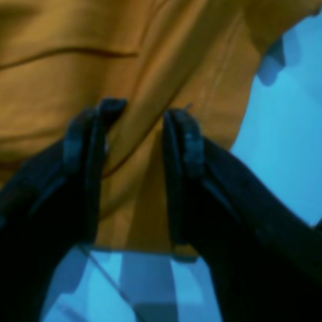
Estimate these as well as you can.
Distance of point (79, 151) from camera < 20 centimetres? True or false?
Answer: true
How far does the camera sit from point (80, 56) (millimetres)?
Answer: Point (80, 56) sits about 111 millimetres away.
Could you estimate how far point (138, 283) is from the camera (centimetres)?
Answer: I'd estimate 12.6 centimetres.
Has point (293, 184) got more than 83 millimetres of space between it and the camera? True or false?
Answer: true
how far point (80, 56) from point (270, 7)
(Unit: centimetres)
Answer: 7.9 centimetres
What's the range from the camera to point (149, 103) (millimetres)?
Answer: Approximately 118 millimetres.
